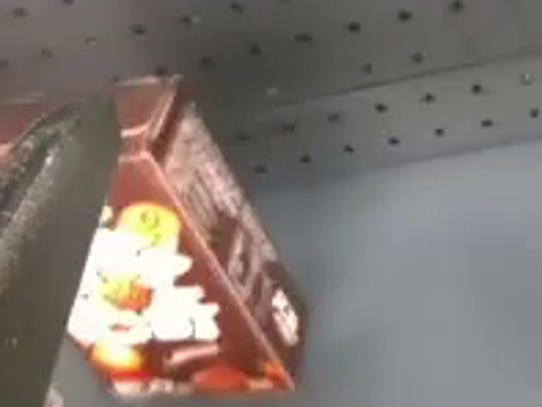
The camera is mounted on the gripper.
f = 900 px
Checking pixel [136, 268] against pixel [463, 92], the farther from the camera turns out to be pixel [463, 92].
A string stretched from pixel [185, 125] to pixel [463, 92] would measure 17.3 centimetres.
Pixel [474, 169] appears at a camera distance of 46.1 centimetres.
The distance from the camera to pixel [180, 331] is 37.8 centimetres.
